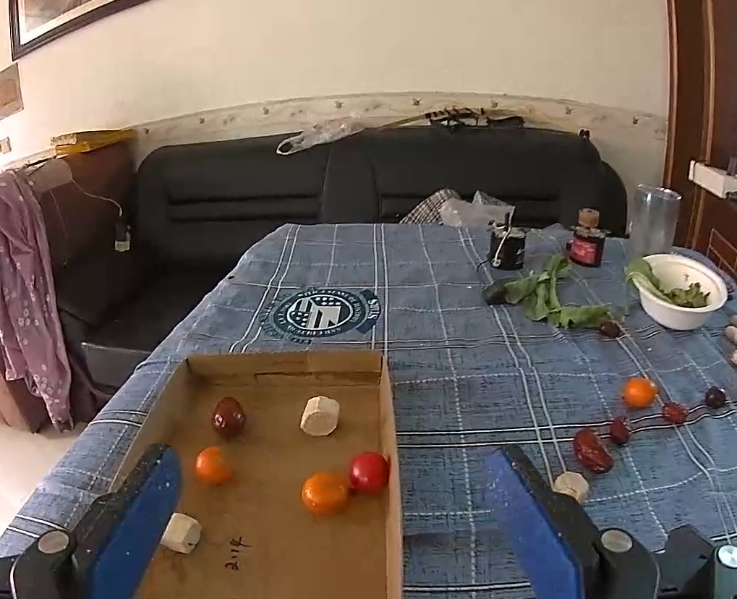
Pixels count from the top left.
<question>Hey, which is nearer the camera, the cardboard tray located at (391, 491) or the pale chunk located at (320, 416)? Tell me briefly.</question>
<answer>The cardboard tray is closer to the camera.</answer>
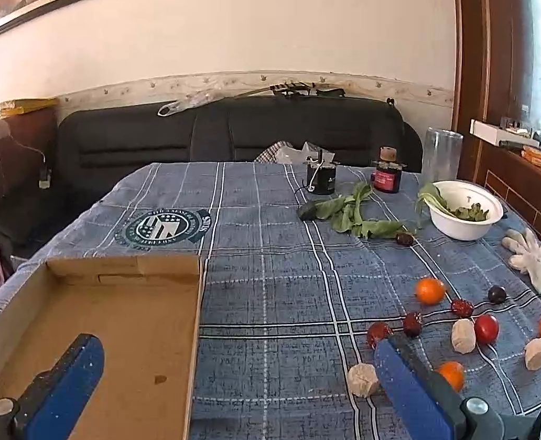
<question>Hey, which is nearer the camera, the mandarin located at (429, 291) or the shallow cardboard box located at (117, 340)? Tell me briefly.</question>
<answer>The shallow cardboard box is closer to the camera.</answer>
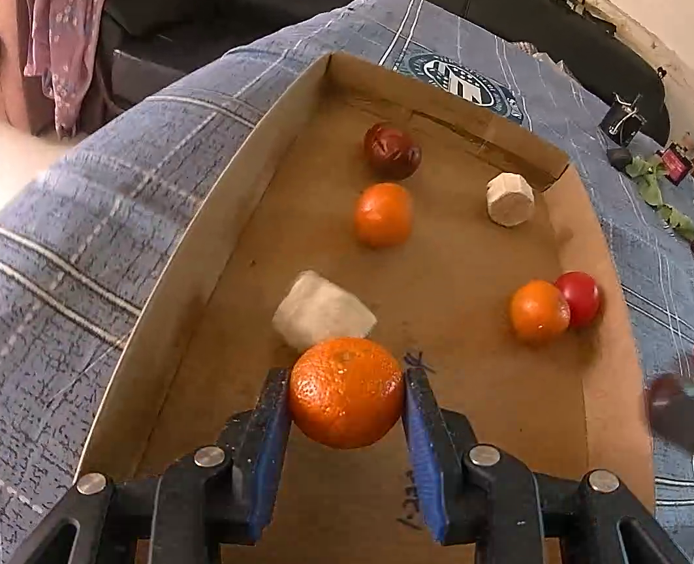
<question>Hey, which is nearer the camera, the surface at (251, 328) or the dark red fruit located at (392, 151)? Tell me briefly.</question>
<answer>The surface at (251, 328) is closer to the camera.</answer>
